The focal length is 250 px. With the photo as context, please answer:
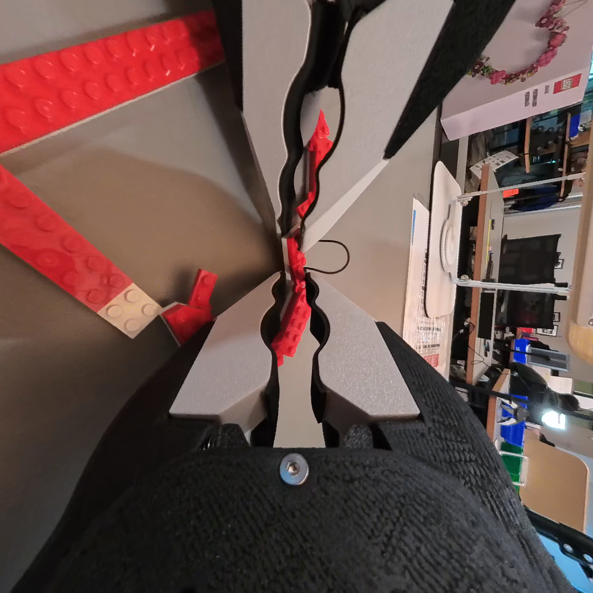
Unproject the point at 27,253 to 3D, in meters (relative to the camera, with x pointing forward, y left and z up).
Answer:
(0.076, 0.082, 0.013)

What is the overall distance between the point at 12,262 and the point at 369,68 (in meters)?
0.13

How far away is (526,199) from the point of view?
478.9 cm

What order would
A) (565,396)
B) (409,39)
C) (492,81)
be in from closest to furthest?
(409,39), (492,81), (565,396)

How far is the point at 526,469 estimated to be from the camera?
1.32 m

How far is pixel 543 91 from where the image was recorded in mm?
290

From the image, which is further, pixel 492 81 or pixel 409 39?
pixel 492 81

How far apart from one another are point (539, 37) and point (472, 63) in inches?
15.20

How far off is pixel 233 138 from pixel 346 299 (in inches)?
3.99

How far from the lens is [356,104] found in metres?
0.09

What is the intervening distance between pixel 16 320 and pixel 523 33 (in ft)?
1.72

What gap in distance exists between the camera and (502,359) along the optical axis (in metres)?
3.18

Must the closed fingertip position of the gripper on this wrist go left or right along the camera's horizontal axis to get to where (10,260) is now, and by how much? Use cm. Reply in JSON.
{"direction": "left", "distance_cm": 8.9}

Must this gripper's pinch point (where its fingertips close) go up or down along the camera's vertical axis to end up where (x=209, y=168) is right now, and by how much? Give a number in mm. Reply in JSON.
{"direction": "up", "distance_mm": 49}

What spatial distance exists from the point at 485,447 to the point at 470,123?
45.2 centimetres

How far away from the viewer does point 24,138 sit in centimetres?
7.4

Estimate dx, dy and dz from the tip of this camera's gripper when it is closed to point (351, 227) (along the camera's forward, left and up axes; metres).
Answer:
(0.059, -0.047, 0.045)

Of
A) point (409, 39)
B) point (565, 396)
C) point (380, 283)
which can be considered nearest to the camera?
point (409, 39)

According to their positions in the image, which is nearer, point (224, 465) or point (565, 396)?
point (224, 465)

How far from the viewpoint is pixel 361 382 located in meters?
0.07

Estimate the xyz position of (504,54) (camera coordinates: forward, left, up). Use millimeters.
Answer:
(305, -255, 296)

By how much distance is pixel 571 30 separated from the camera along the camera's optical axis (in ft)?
0.88

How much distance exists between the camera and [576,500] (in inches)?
45.43

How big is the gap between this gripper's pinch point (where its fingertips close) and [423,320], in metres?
0.28

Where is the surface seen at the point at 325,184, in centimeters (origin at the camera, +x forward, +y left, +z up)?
(10.6, -1.2, 4.8)

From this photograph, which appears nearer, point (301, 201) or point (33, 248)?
point (33, 248)
